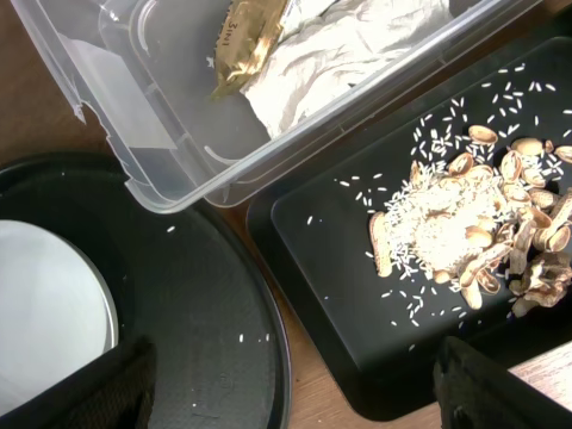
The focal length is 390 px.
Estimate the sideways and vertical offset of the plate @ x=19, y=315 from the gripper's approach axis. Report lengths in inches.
9.9 left, then 6.2 down
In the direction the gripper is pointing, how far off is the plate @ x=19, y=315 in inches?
8.1
